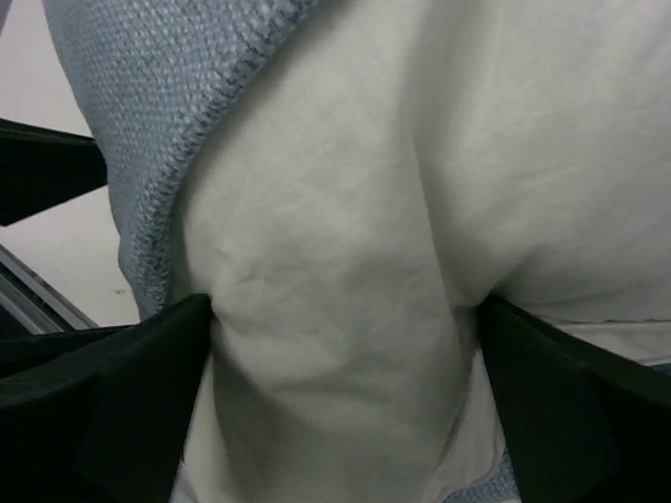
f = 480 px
the bare pillow at column 445, row 131 distance from lens (metres) ... 0.114
camera range to the surface at column 168, row 369 (metres) ... 0.116
closest to lens, the surface at column 140, row 381 or the surface at column 461, row 375 ... surface at column 140, row 381
